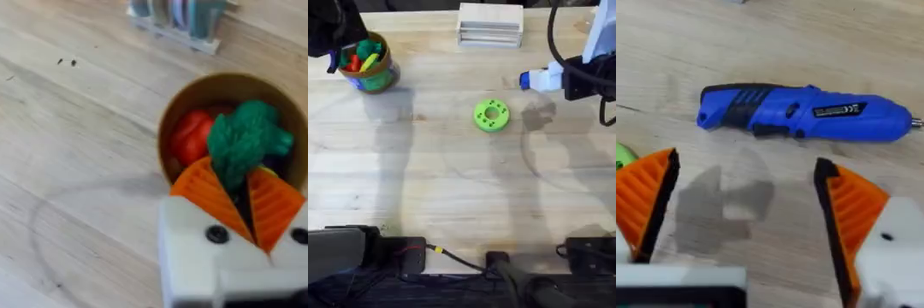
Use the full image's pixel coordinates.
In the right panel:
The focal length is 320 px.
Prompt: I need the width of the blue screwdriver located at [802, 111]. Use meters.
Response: 0.05 m

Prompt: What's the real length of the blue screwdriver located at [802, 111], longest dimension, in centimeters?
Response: 20 cm

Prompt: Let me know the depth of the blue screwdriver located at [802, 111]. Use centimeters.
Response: 29 cm

